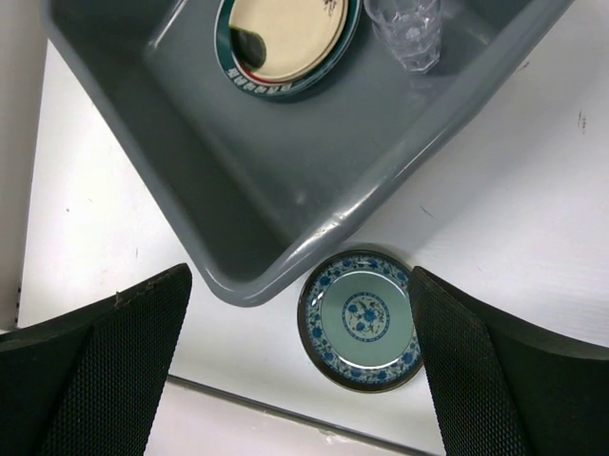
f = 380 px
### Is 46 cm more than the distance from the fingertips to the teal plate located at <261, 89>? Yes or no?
Yes

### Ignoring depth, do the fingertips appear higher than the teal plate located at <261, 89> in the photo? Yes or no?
No

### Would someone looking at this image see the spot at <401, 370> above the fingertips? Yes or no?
No

